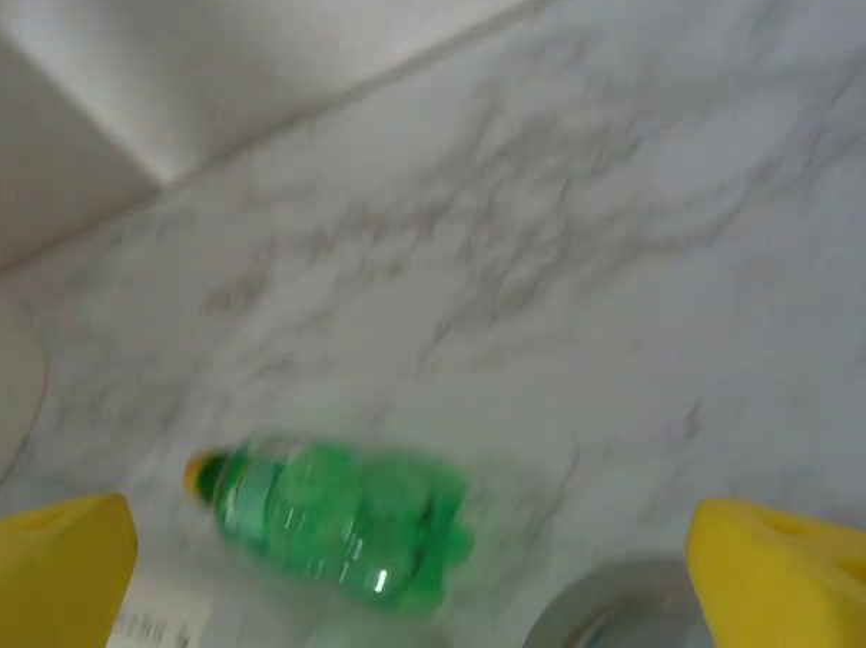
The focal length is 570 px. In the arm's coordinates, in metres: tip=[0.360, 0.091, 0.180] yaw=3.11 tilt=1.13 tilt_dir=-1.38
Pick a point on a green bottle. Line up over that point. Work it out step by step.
Green bottle: at (348, 515)
Where the gripper would land: (571, 625)
Offset right in the picture ≈ -0.078 m
Offset up in the picture ≈ 0.041 m
Picture right, in the arm's axes = (cos(yaw), sin(yaw)) = (cos(3.11), sin(3.11)) = (-1.000, 0.032)
Picture up, in the arm's axes = (-sin(yaw), cos(yaw)) = (-0.032, -1.000)
Move = offset right · picture right + offset up · picture up = -0.078 · (-1.000, 0.032) + 0.041 · (-0.032, -1.000) = (0.077, -0.043) m
New position = tip + move = (0.360, 0.091) + (0.077, -0.043) = (0.437, 0.048) m
Length of the move = √(0.077² + (-0.043)²) = 0.088 m
Lined up before moving (within 0.02 m)? 0.088 ≥ 0.02, so no
